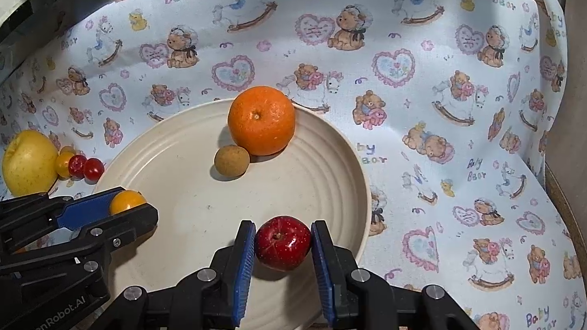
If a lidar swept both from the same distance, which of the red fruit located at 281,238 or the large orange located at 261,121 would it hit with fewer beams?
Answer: The red fruit.
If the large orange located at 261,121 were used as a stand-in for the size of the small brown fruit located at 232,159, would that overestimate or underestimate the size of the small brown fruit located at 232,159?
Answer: Overestimate.
